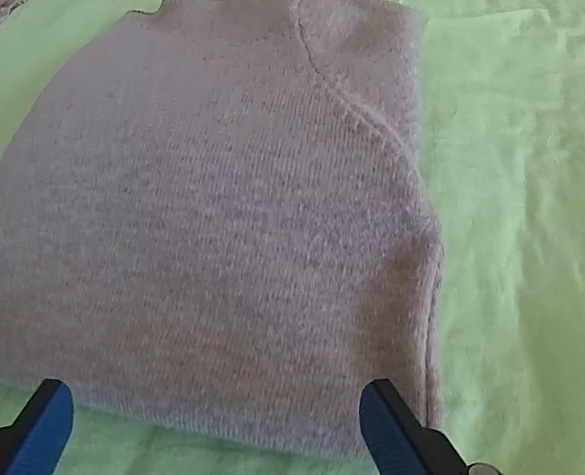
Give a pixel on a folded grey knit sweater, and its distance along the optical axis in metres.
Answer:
(205,227), 0.166 metres

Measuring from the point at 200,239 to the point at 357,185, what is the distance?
64 mm

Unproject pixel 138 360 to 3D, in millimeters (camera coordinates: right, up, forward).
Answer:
(-53, -43, 143)

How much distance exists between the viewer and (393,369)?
0.466 feet

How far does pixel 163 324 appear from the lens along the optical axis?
15.1 centimetres

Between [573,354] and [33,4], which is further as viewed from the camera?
[33,4]

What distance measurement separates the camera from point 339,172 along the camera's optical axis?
17.2 centimetres

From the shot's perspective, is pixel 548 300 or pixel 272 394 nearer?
pixel 272 394

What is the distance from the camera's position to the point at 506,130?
259 mm

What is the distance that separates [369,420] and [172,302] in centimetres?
8.4

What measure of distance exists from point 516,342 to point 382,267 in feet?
0.268

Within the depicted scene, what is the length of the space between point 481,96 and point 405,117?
0.385 feet

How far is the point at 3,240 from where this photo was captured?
0.174m

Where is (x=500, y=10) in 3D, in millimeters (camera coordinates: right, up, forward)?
(192, 201, 323)

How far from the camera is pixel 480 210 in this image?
8.81 inches

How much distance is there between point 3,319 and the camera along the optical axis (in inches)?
6.15

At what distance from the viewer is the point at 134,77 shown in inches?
8.71

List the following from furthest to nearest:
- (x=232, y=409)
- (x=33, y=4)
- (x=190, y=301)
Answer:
(x=33, y=4)
(x=190, y=301)
(x=232, y=409)
